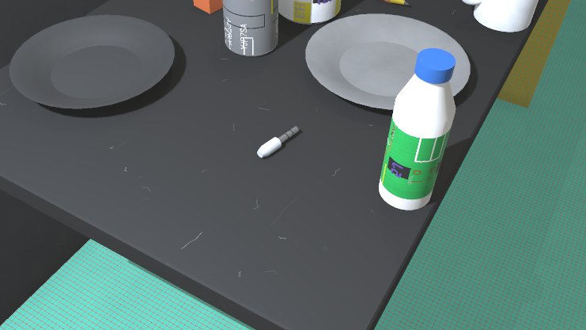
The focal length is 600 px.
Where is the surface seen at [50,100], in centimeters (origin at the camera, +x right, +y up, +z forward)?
(-25.8, 6.8, 63.0)

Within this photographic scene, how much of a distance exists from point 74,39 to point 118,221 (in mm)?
296

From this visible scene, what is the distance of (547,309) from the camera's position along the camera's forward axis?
51.13 inches

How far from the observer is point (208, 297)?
1.670ft

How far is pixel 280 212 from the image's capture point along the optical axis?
0.56m

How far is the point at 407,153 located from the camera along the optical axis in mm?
513

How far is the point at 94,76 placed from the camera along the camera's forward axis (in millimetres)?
685

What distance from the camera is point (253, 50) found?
0.72 meters

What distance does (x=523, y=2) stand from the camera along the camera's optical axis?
0.76m

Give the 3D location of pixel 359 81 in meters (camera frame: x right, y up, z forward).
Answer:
(0.077, 0.097, 0.693)

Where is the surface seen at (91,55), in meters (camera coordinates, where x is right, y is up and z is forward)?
(-0.242, 0.131, 0.713)

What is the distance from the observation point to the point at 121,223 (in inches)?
21.24

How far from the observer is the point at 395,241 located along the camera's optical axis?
1.755 ft
